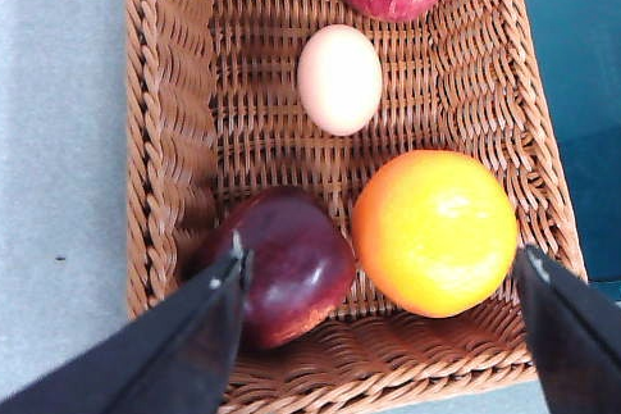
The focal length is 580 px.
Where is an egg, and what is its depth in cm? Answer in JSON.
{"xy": [339, 77], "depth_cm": 28.8}
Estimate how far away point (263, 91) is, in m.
0.315
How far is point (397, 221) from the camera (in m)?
0.256
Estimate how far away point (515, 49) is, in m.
0.309
